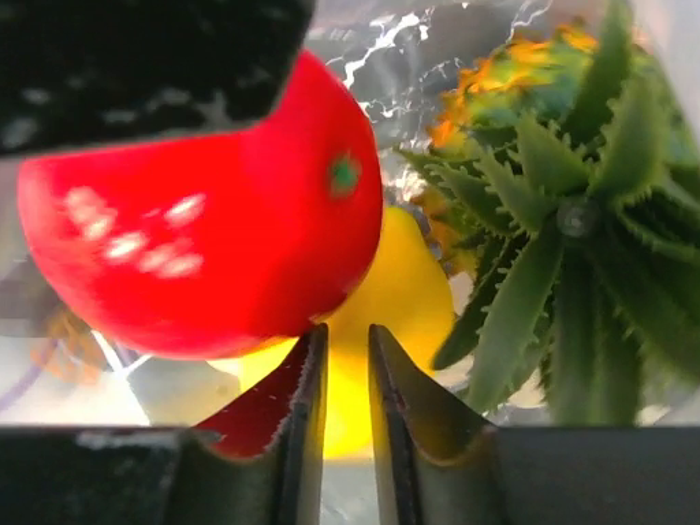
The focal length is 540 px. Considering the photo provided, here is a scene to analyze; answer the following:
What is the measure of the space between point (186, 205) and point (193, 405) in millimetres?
231

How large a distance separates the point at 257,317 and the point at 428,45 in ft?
0.684

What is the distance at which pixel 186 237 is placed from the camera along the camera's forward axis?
0.105m

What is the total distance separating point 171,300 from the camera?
0.364 ft

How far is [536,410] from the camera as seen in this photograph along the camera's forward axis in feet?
0.834

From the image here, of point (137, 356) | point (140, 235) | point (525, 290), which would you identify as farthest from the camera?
point (137, 356)

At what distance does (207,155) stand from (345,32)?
0.700 feet

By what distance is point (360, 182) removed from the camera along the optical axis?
0.411 ft

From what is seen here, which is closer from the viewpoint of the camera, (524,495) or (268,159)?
(524,495)

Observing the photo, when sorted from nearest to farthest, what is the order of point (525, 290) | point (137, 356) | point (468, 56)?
1. point (525, 290)
2. point (468, 56)
3. point (137, 356)

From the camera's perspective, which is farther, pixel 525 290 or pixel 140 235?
pixel 525 290

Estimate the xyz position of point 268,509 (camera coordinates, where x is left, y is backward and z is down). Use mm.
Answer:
(8, -52, 24)

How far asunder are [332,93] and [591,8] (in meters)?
0.198

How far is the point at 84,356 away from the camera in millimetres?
330

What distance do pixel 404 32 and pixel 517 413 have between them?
0.201m

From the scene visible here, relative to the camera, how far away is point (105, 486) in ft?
0.105

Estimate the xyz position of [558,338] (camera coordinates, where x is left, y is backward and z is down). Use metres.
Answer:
(-0.059, -0.152, 0.022)

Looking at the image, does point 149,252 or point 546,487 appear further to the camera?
point 149,252

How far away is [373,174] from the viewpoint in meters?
0.132

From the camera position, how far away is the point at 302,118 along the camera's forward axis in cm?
11.2

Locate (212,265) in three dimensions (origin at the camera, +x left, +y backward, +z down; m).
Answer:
(0.028, -0.109, 0.001)

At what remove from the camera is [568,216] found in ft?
0.504

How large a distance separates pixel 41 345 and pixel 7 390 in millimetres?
41
